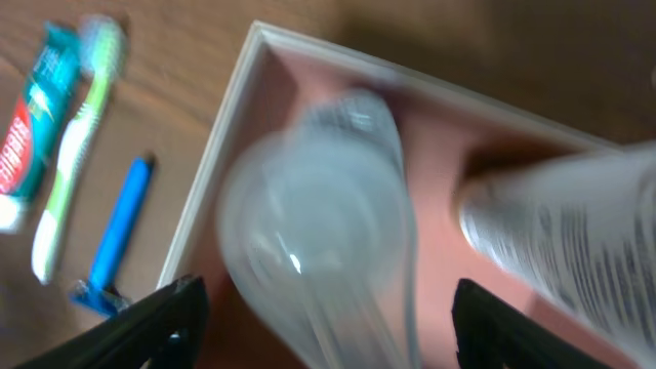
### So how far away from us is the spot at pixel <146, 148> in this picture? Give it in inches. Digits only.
9.2

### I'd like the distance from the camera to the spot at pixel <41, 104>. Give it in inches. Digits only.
8.9

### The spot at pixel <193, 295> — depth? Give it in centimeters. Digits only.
8.7

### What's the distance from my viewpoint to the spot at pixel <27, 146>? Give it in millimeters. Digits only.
224

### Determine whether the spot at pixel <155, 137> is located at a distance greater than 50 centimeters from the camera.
no

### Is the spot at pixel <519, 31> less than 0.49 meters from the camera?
yes

